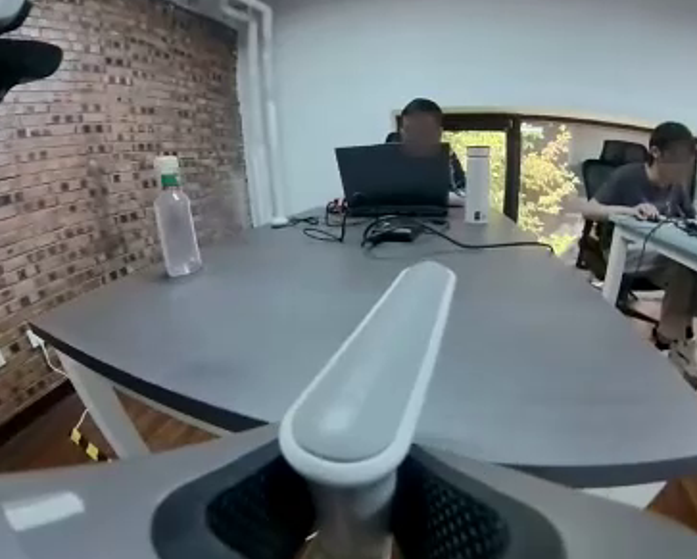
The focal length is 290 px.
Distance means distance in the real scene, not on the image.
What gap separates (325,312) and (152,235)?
1871mm

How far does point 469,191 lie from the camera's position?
71.2 cm

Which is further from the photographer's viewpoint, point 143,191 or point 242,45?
point 242,45

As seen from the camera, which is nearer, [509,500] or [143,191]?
[509,500]

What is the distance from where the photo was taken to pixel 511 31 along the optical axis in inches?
57.99

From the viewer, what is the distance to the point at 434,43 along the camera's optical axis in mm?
1677

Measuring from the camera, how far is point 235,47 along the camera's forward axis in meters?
2.09

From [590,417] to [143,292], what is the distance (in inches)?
21.55

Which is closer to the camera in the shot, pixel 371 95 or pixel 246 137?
pixel 371 95

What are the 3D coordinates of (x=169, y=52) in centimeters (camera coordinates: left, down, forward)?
(125.7, -156.3, 152.7)

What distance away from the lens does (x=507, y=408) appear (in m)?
0.15

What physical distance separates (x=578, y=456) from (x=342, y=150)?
0.89 metres

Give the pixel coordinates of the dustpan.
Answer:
[381,346]

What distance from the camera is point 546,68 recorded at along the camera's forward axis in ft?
4.96

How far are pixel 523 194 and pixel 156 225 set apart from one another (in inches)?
105.10

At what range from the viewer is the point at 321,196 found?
2322mm

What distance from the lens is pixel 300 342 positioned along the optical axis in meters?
0.25

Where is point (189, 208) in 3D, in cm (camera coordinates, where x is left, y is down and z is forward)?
(27.5, -12.2, 45.9)
